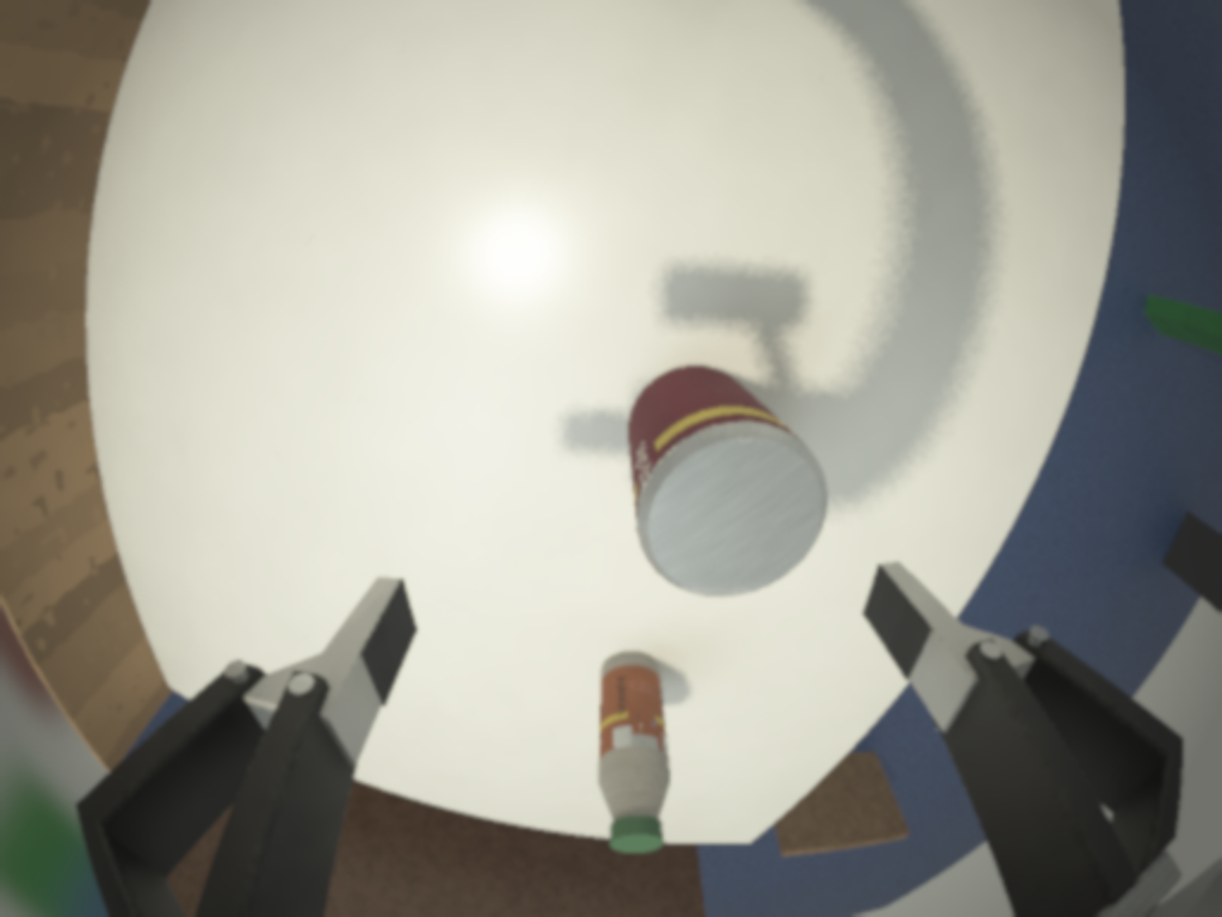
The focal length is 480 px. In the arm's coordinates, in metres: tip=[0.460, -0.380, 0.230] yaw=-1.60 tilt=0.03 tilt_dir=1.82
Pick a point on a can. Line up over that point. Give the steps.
Can: pixel (719, 485)
Spot straight below the gripper: (626, 393)
Offset right in the image ≈ 0.029 m
Offset up in the image ≈ -0.004 m
Image right, in the arm's axes = (cos(yaw), sin(yaw)) = (cos(-1.60), sin(-1.60)) = (-0.029, -1.000)
Image up, in the arm's axes = (-sin(yaw), cos(yaw)) = (1.000, -0.029)
Move = offset right × image right + offset up × image up = 0.029 × (-0.029, -1.000) + (-0.004) × (1.000, -0.029) = (-0.005, -0.029) m
Target = tip + move = (0.460, -0.380) + (-0.005, -0.029) = (0.455, -0.409) m
Length of the move = √((-0.005)² + (-0.029)²) = 0.029 m
Lined up already (within 0.02 m)? 0.029 ≥ 0.02, so no
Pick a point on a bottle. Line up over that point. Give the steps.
Bottle: pixel (633, 751)
Spot straight below the gripper: (626, 393)
Offset right in the image ≈ 0.005 m
Offset up in the image ≈ -0.191 m
Image right, in the arm's axes = (cos(yaw), sin(yaw)) = (cos(-1.60), sin(-1.60)) = (-0.029, -1.000)
Image up, in the arm's axes = (-sin(yaw), cos(yaw)) = (1.000, -0.029)
Move = offset right × image right + offset up × image up = 0.005 × (-0.029, -1.000) + (-0.191) × (1.000, -0.029) = (-0.191, 0.001) m
Target = tip + move = (0.460, -0.380) + (-0.191, 0.001) = (0.269, -0.379) m
Length of the move = √((-0.191)² + 0.001²) = 0.191 m
Lined up already (within 0.02 m)? 0.191 ≥ 0.02, so no
